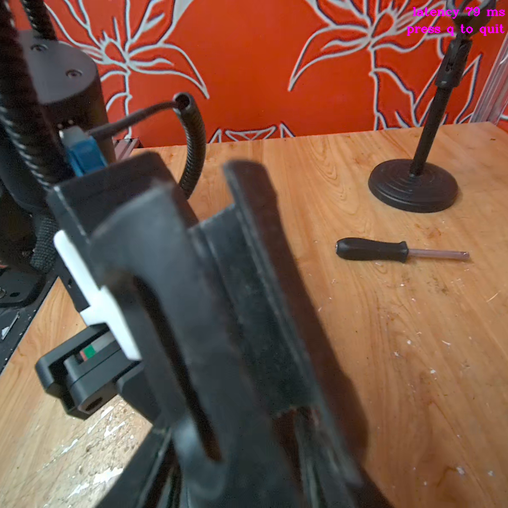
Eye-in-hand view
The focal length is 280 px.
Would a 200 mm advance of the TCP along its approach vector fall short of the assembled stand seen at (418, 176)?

Yep.

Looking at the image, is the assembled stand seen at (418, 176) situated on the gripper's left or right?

From what I can see, right.

